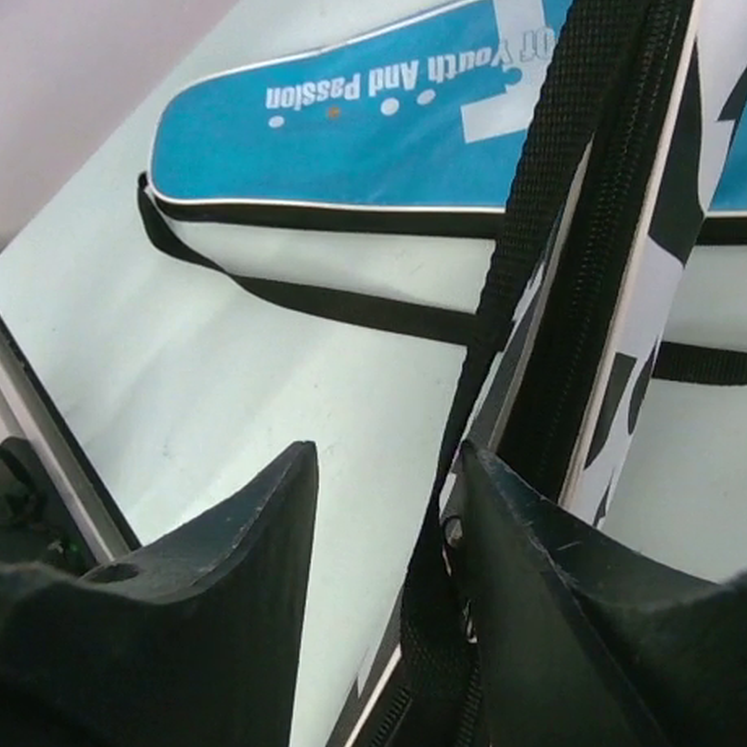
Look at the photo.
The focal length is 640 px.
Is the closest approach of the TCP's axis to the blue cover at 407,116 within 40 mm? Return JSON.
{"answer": false}
